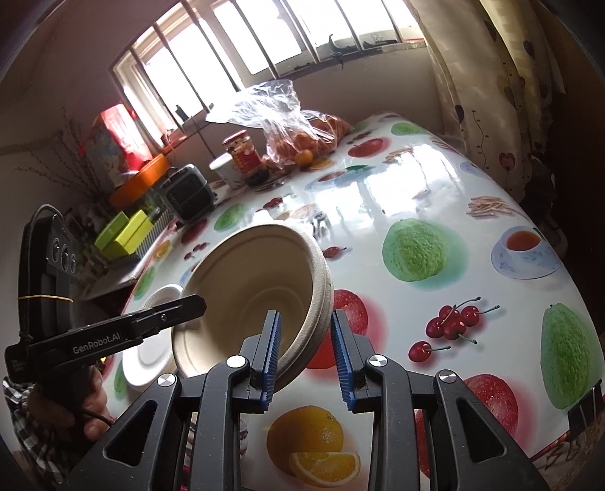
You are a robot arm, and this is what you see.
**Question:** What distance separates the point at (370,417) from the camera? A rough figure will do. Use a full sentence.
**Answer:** The camera is separated from the point at (370,417) by 14 centimeters.

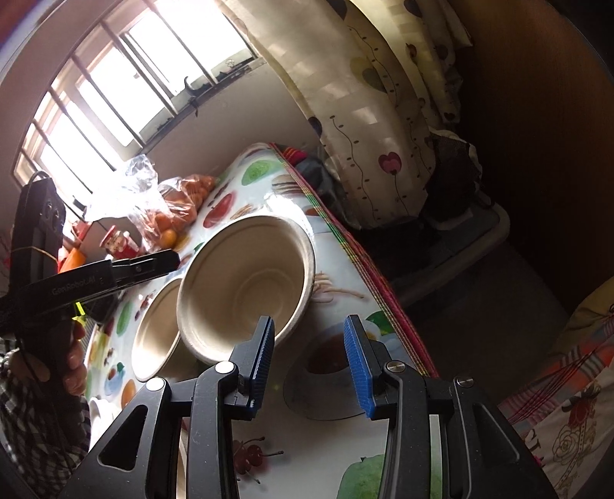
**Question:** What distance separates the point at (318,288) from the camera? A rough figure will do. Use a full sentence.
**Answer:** The camera is separated from the point at (318,288) by 19 centimeters.

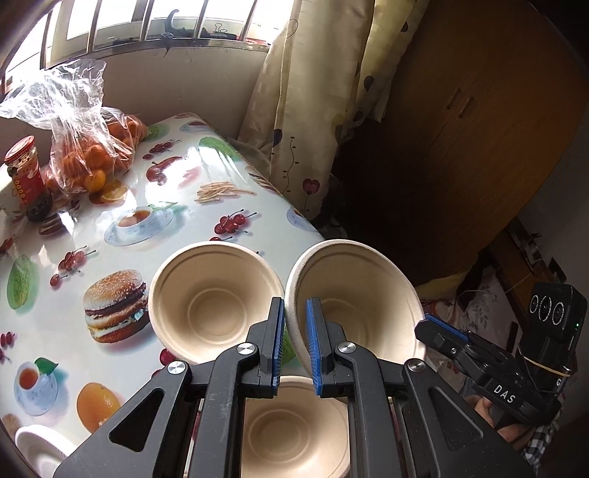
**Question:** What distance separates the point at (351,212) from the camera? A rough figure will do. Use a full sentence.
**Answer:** The camera is separated from the point at (351,212) by 99 centimeters.

